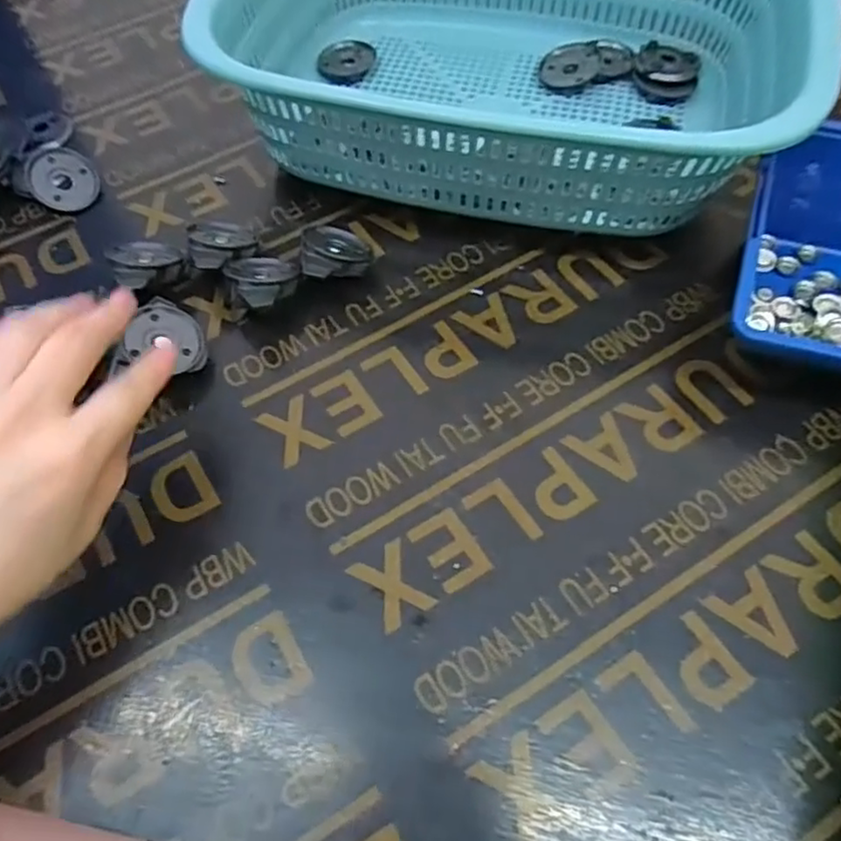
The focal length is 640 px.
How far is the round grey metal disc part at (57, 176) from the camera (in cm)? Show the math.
Opposite edges: (24, 180), (100, 180)
True span: about 5.0 cm
Span in pixels = 100 - 24 = 76 px
Depth = focal length * true span / span in pixels = 640 * 5.0 / 76 = 42.1 cm
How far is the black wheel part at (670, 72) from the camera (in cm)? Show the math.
Opposite edges: (632, 73), (700, 73)
True span: about 4.6 cm
Span in pixels = 700 - 632 = 68 px
Depth = focal length * true span / span in pixels = 640 * 4.6 / 68 = 43.3 cm
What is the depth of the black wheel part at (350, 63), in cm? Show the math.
Opposite edges: (316, 62), (375, 62)
True span: about 4.3 cm
Span in pixels = 375 - 316 = 59 px
Depth = focal length * true span / span in pixels = 640 * 4.3 / 59 = 46.6 cm
